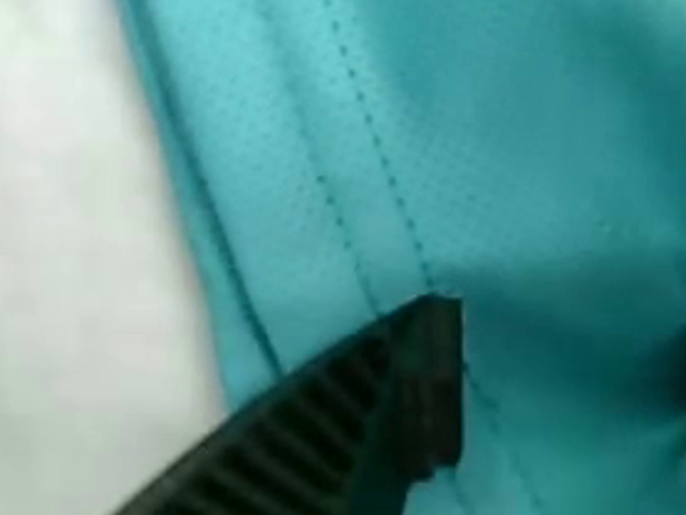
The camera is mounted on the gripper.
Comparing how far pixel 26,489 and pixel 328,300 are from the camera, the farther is pixel 26,489.
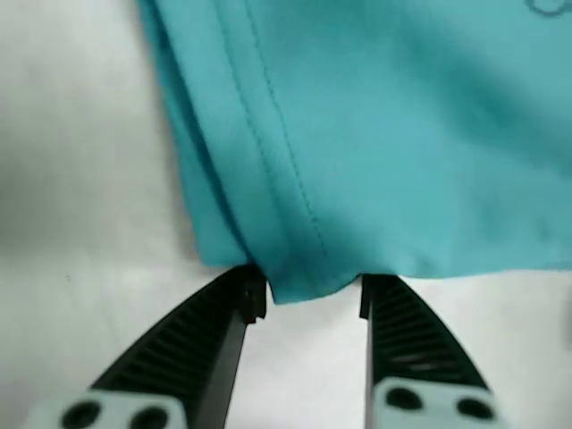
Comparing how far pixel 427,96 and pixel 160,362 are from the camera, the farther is pixel 427,96.
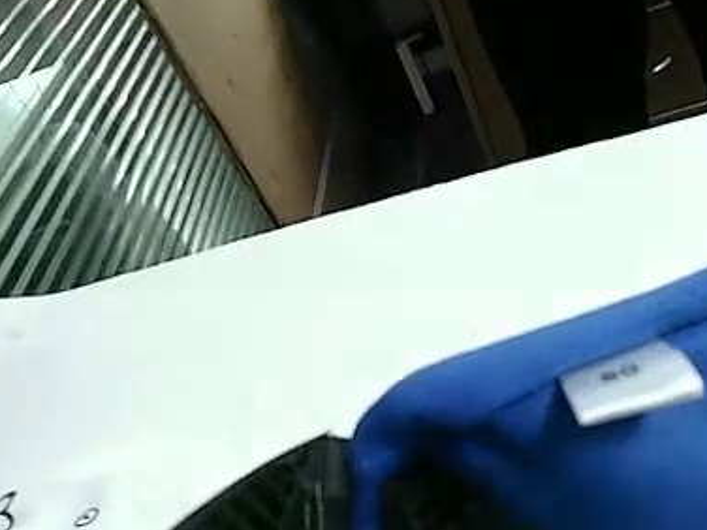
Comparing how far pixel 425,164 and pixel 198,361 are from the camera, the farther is pixel 425,164.
